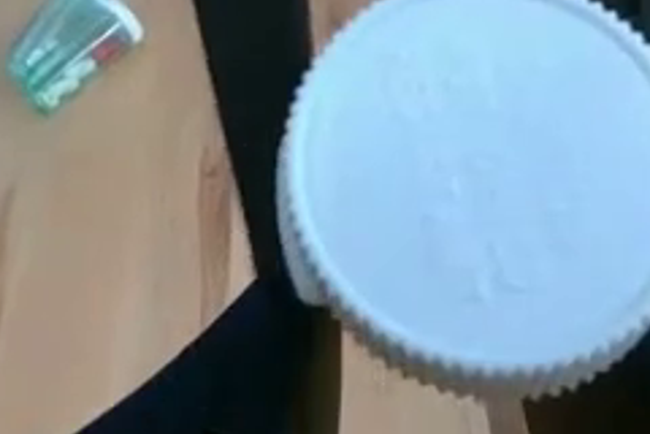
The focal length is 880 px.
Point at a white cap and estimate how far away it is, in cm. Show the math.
Pixel: (496, 169)
Endpoints: (367, 343), (619, 20)
Apparent span = √((619 - 367)² + (343 - 20)²) = 410 px
True span ≈ 3.3 cm
Distance = focal length × true span / apparent span = 880 × 3.3 / 410 = 7.1 cm
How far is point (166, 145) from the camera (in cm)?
39.3
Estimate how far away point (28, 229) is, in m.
0.374
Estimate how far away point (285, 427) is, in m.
0.062
